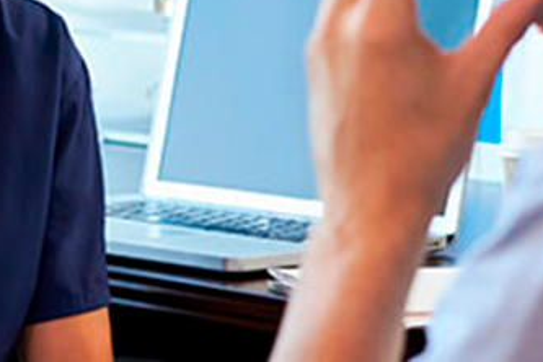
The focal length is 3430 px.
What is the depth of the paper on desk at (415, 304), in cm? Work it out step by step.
Opposite edges: (267, 285), (452, 283)
Real span ≈ 13.4 cm
Span in the image = √((452 - 267)² + (285 - 283)²) = 185 px
Depth = focal length · real span / span in the image = 3430 · 13.4 / 185 = 248.4 cm
